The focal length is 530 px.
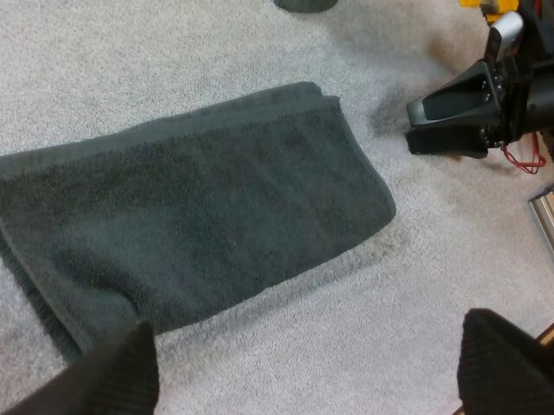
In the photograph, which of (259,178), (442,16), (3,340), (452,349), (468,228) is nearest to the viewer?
(3,340)

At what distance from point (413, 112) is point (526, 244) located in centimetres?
19.6

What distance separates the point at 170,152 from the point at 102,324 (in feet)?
0.419

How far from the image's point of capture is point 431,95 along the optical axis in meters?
0.462

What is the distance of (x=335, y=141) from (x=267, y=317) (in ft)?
0.550

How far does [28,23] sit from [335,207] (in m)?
0.259

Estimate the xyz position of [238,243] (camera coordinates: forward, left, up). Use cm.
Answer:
(38.4, 3.6, -1.9)

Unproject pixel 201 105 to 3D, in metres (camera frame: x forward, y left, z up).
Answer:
(0.402, 0.066, 0.086)

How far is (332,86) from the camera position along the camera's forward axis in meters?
0.474

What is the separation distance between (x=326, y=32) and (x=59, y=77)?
0.243 metres

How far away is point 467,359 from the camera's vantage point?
0.317ft

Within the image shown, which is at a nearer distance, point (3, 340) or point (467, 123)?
point (3, 340)

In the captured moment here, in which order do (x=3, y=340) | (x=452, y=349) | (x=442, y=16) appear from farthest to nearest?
(x=442, y=16) > (x=452, y=349) > (x=3, y=340)

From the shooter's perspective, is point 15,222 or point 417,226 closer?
point 15,222

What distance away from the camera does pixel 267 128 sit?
42.6cm

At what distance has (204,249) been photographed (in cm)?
37.1

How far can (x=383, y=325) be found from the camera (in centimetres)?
43.2

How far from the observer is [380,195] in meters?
0.467

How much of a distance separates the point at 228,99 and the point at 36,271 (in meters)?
0.190

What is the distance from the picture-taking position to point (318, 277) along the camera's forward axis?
41.2 cm

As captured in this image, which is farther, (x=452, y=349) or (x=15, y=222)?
(x=452, y=349)

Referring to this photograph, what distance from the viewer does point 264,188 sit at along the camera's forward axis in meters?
0.407

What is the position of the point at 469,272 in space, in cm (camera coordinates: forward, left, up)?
(49.8, -17.1, -5.2)
